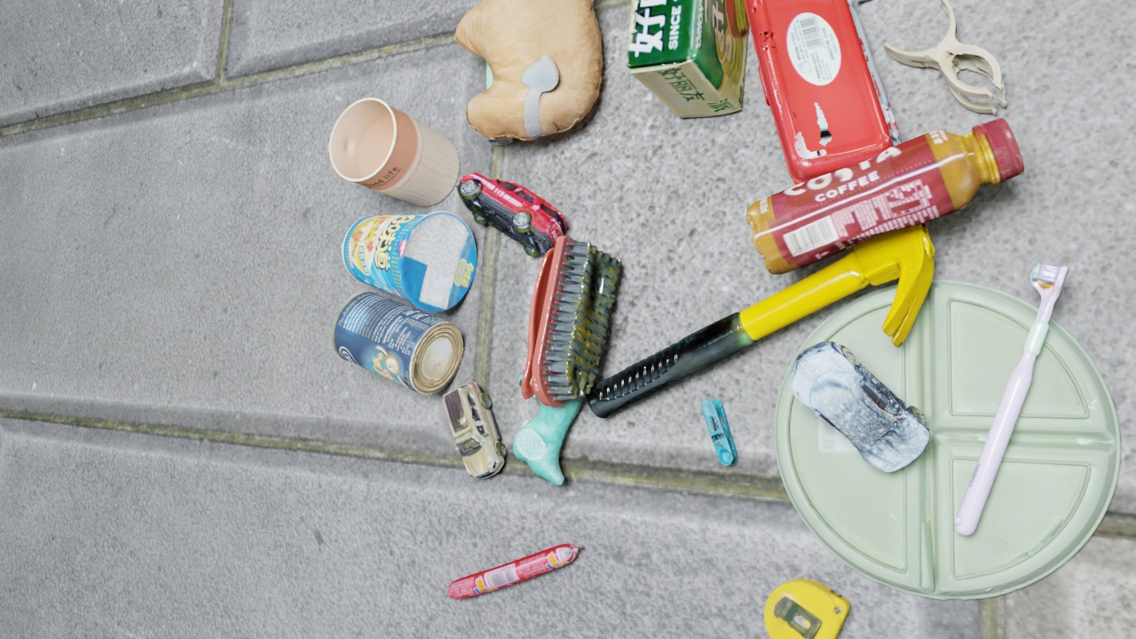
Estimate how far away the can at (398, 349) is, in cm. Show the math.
Edge pixels: (337, 315), (458, 367)
True size across the view: about 13.0 cm
Apparent size = sqrt((458 - 337)^2 + (367 - 315)^2) = 132 px
Focal length: about 810 px
Distance = focal length * true size / apparent size = 810 * 13.0 / 132 = 79.8 cm
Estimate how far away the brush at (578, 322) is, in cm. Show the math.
Edge pixels: (586, 242), (549, 406)
True size across the view: about 14.7 cm
Apparent size = sqrt((586 - 549)^2 + (406 - 242)^2) = 168 px
Distance = focal length * true size / apparent size = 810 * 14.7 / 168 = 70.9 cm
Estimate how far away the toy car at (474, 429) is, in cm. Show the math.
Edge pixels: (462, 385), (489, 477)
True size across the view: about 9.1 cm
Apparent size = sqrt((489 - 462)^2 + (477 - 385)^2) = 96 px
Distance = focal length * true size / apparent size = 810 * 9.1 / 96 = 76.8 cm
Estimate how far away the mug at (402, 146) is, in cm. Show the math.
Edge pixels: (334, 123), (452, 190)
True size across the view: about 13.7 cm
Apparent size = sqrt((452 - 334)^2 + (190 - 123)^2) = 136 px
Distance = focal length * true size / apparent size = 810 * 13.7 / 136 = 81.6 cm
